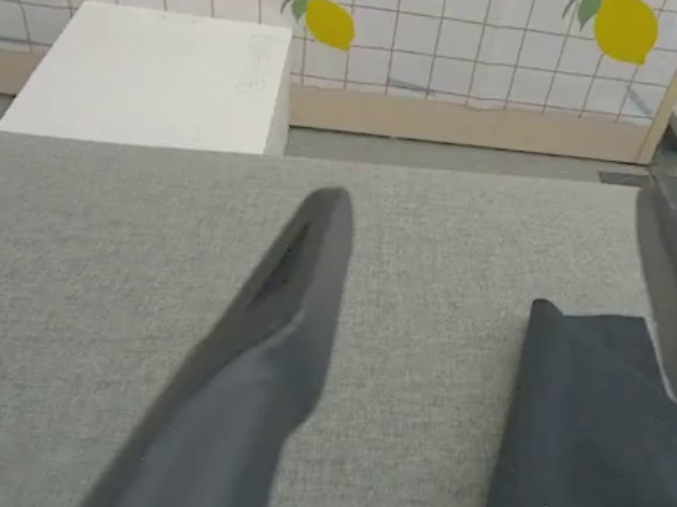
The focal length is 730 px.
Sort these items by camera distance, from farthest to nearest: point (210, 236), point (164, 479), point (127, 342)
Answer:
1. point (210, 236)
2. point (127, 342)
3. point (164, 479)

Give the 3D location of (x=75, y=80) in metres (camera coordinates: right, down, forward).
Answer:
(-0.235, -0.159, 0.688)

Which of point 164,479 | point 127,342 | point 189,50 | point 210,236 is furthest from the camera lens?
point 189,50

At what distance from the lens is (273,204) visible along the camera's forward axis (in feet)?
0.99

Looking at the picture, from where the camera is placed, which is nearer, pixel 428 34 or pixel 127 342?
pixel 127 342

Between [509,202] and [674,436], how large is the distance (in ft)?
0.41

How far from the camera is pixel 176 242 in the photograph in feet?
0.92

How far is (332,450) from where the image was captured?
0.23 meters

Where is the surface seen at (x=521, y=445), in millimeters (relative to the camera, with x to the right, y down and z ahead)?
(55, 58, 221)

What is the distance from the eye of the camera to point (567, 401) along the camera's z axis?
0.23 meters

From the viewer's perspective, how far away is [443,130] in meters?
0.84

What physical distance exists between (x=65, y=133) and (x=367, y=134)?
0.34 m

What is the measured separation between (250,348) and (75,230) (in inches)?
8.50

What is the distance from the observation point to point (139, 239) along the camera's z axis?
28.1 cm

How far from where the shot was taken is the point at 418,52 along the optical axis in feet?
2.55

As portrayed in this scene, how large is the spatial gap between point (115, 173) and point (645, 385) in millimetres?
218

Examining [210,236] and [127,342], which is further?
[210,236]

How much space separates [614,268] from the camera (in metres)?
0.29

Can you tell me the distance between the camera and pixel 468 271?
282 millimetres

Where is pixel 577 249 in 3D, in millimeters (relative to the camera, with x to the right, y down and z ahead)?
(99, -1, 295)

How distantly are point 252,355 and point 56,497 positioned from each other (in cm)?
15.4

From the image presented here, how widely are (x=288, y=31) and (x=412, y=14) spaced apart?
0.435 ft
